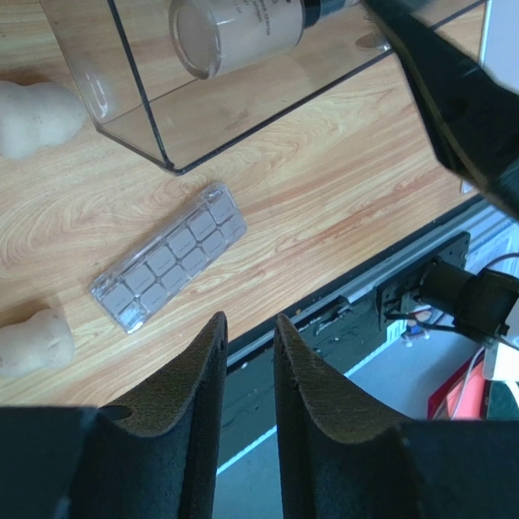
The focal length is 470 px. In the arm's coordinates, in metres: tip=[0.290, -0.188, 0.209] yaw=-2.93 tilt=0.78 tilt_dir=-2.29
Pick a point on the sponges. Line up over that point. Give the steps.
Sponges: at (25, 115)
Where the gripper would land: (53, 184)
Offset right in the picture: about -0.019 m
Offset up in the picture: about 0.047 m
Picture right, in the arm's axes = (cos(yaw), sin(yaw)) = (cos(-2.93), sin(-2.93)) = (-0.978, -0.210)
Picture up, in the arm's axes = (-sin(yaw), cos(yaw)) = (0.210, -0.978)
Move = offset right * picture right + offset up * picture up = -0.019 * (-0.978, -0.210) + 0.047 * (0.210, -0.978) = (0.028, -0.042) m
Target = tip + move = (0.290, -0.188) + (0.028, -0.042) = (0.318, -0.230) m
Distance to move = sqrt(0.028^2 + (-0.042)^2) = 0.050 m
Lined up to begin with (within 0.02 m)? 0.050 >= 0.02, so no
